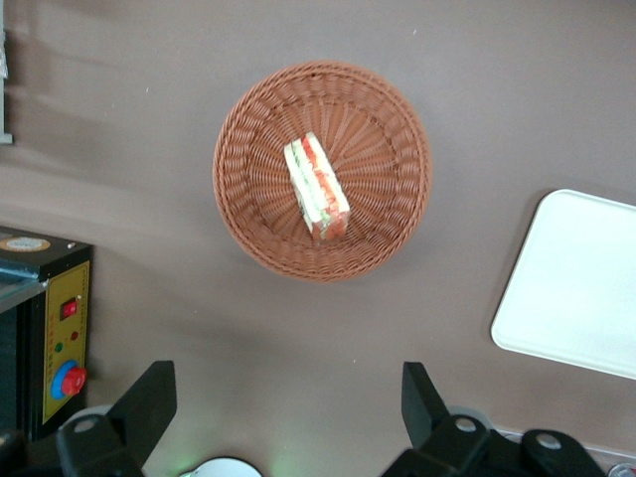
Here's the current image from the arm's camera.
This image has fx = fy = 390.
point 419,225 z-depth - 587 millimeters
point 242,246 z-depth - 544 millimeters
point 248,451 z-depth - 697 millimeters
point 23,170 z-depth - 580 millimeters
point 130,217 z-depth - 594 millimeters
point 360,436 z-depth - 683 millimeters
